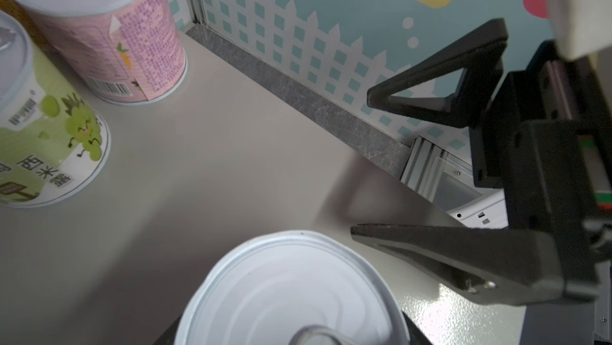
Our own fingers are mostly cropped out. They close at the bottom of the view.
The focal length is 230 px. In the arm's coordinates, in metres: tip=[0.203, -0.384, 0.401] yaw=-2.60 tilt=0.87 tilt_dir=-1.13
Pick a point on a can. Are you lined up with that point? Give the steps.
Can: pixel (30, 136)
Spot straight below the gripper: (290, 327)
Offset right in the image ≈ -0.122 m
Offset up in the image ≈ 0.075 m
Image right, in the arm's axes = (cos(yaw), sin(yaw)) = (cos(-2.60), sin(-2.60)) = (-0.857, -0.516)
Image up, in the arm's axes = (-sin(yaw), cos(yaw)) = (0.516, -0.857)
Move = offset right × image right + offset up × image up = -0.122 × (-0.857, -0.516) + 0.075 × (0.516, -0.857) = (0.143, -0.001) m
Goal = tip + move = (0.203, -0.384) + (0.143, -0.001) = (0.346, -0.385) m
Length of the move = √(0.143² + (-0.001)²) = 0.143 m
Lined up (within 0.02 m)? 0.143 ≥ 0.02, so no
